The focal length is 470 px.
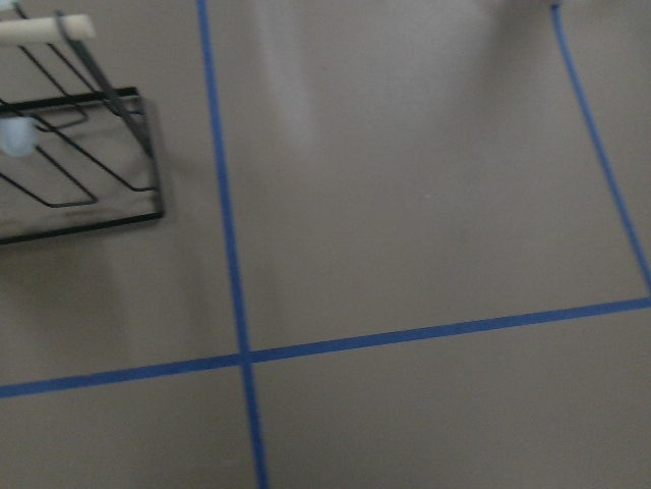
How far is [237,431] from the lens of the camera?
406mm

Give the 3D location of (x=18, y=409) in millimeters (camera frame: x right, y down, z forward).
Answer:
(-273, 145, 418)

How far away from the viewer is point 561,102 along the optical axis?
0.477 m

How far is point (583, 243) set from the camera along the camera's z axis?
17.31 inches

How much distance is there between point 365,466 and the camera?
39.6 cm

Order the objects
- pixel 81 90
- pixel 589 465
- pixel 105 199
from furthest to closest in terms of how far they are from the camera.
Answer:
pixel 81 90, pixel 105 199, pixel 589 465

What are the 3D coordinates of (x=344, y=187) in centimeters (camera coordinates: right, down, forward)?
(1.8, -5.7, 45.8)

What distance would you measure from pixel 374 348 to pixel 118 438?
0.777 feet

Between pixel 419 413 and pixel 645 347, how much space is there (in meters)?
0.209

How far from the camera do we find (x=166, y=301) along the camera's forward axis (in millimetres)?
437

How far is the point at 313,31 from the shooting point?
503mm

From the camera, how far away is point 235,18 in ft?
1.673

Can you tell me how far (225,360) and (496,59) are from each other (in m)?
0.405

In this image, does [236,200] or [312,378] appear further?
[236,200]

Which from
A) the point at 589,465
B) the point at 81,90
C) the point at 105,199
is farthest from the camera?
the point at 81,90

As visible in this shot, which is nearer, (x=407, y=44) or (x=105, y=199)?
(x=105, y=199)

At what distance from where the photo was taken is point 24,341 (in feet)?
1.423

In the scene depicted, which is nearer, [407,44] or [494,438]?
[494,438]

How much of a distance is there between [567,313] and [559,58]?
0.265 meters

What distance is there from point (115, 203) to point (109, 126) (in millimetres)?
83

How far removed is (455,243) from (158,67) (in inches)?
14.01

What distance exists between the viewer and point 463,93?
0.482 meters

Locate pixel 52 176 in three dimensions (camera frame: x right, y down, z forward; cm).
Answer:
(-26.9, -6.9, 46.4)
